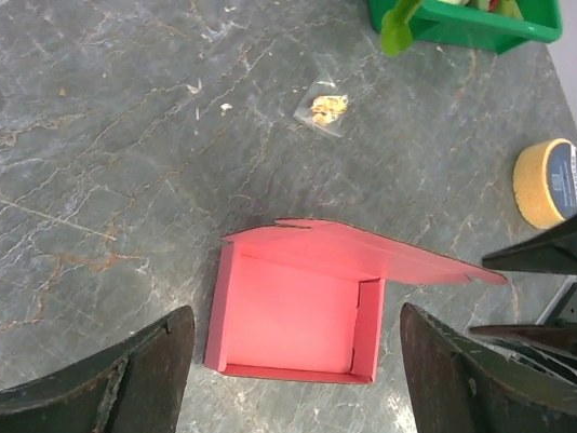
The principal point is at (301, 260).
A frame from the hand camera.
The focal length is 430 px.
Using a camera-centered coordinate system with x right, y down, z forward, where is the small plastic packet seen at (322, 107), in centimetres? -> [1.7, -12.3, 34.0]
